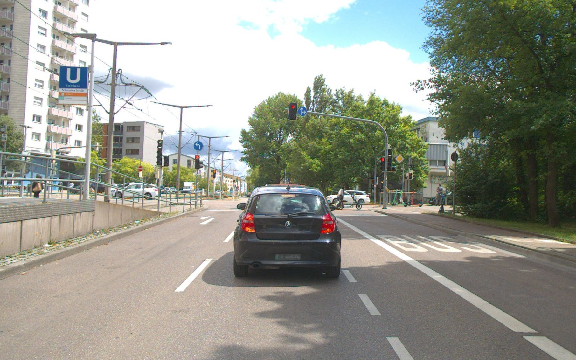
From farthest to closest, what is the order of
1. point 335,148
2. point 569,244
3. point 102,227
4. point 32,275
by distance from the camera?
point 335,148, point 102,227, point 569,244, point 32,275

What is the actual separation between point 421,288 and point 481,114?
11.2 meters

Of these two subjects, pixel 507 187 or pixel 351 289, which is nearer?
pixel 351 289

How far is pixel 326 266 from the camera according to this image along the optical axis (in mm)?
8301

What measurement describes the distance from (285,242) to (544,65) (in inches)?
587

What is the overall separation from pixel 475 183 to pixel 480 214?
62.2 inches

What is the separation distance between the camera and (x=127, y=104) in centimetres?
3182

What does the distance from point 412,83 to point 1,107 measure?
14.6 metres

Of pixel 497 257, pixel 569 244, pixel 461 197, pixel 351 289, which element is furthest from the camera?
pixel 461 197

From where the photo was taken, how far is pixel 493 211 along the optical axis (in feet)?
74.9

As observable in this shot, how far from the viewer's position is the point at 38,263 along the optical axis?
885 centimetres

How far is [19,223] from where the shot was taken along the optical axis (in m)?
9.34

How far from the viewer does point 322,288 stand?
7486mm

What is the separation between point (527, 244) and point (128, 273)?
916 cm

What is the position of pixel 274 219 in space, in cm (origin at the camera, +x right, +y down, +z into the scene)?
(-21, 56, 765)

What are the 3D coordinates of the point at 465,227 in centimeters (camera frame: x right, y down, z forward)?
(603, 155, 1732)

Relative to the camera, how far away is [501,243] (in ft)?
42.9

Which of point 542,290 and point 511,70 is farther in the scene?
point 511,70

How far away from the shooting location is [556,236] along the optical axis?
1407 cm

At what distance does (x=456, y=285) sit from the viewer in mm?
7759

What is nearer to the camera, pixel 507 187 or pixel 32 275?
pixel 32 275

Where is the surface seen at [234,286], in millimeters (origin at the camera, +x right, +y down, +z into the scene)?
(-789, 1498, 7616)

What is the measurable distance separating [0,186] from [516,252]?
35.5ft
